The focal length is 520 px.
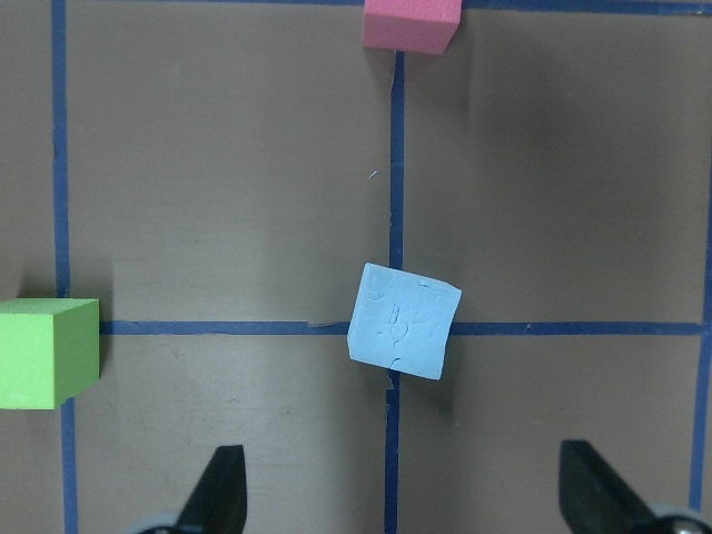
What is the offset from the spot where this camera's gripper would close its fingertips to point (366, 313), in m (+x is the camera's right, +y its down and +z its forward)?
(-0.008, -0.030, 0.161)

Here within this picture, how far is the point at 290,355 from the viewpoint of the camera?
0.38 m

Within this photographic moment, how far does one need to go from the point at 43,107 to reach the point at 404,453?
36.3 centimetres

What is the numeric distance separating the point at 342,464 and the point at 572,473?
28.0cm

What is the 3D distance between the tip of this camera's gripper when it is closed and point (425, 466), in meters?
0.25

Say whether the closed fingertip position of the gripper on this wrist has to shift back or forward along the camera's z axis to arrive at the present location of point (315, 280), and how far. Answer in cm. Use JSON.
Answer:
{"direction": "forward", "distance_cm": 22.0}

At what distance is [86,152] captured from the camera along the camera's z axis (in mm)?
366

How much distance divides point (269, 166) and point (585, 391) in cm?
29.2

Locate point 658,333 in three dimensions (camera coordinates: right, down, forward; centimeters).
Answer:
(22.8, 4.9, 39.3)

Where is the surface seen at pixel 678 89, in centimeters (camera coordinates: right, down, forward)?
(23.6, -13.3, 38.0)

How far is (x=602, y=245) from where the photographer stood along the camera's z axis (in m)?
0.39

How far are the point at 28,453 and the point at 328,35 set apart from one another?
377 mm

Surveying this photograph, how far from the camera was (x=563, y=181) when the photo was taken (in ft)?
1.25

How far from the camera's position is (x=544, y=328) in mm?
389

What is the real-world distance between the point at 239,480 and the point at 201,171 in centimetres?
27.6

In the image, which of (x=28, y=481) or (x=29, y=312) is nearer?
(x=29, y=312)

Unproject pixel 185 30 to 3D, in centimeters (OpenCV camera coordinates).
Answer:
(-12.3, -16.8, 36.4)

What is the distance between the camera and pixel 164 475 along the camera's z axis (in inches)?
15.17

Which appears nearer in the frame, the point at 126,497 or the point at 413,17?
the point at 413,17

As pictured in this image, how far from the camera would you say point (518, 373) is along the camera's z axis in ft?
1.28

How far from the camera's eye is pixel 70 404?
1.243ft

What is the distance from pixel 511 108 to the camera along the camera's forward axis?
0.38 metres

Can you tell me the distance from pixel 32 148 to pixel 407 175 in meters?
0.27

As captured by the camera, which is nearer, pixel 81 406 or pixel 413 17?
pixel 413 17

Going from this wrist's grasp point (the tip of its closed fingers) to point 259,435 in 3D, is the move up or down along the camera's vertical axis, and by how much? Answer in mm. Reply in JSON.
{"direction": "down", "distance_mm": 67}
